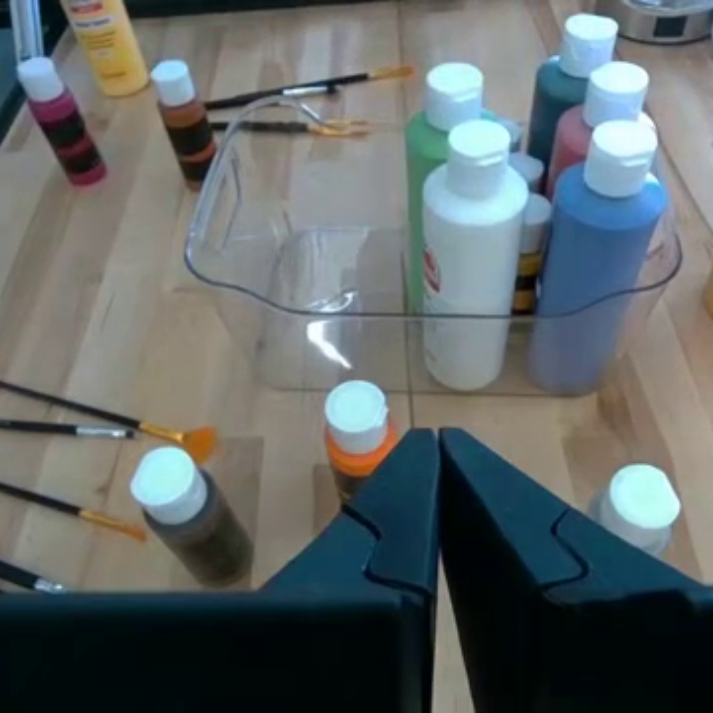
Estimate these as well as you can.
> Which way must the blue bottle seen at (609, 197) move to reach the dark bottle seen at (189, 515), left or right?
left
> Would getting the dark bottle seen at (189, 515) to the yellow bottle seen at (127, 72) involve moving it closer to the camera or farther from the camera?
farther
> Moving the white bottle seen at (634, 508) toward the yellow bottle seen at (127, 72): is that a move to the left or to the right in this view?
left
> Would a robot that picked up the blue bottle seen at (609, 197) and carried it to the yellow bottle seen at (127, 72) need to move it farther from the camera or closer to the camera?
farther
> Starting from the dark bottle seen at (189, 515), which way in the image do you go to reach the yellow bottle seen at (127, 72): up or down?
up
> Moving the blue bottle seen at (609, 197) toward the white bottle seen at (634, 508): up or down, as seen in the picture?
down
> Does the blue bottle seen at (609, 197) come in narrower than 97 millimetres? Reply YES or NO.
YES
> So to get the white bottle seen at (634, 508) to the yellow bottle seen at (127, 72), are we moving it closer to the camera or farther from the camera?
farther
